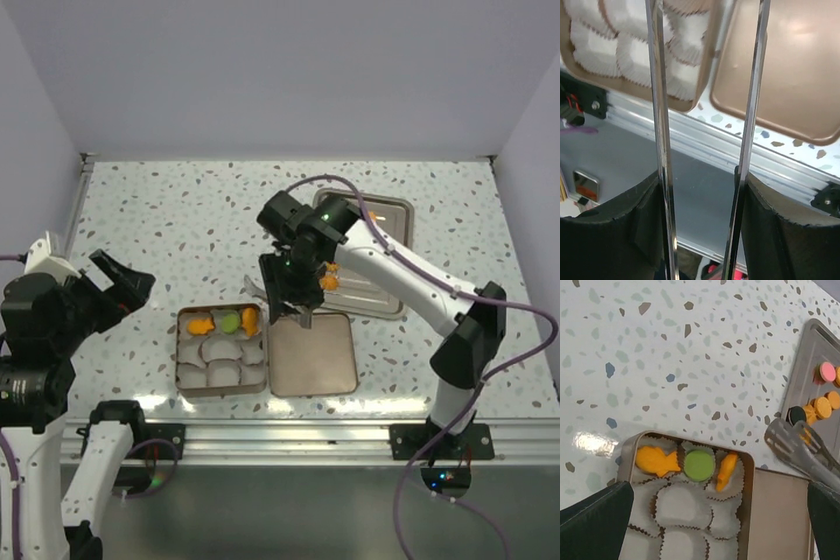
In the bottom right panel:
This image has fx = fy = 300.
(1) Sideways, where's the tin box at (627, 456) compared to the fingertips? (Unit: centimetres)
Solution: 12.7 centimetres to the left
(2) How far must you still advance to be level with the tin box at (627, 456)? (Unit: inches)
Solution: 6.1 inches
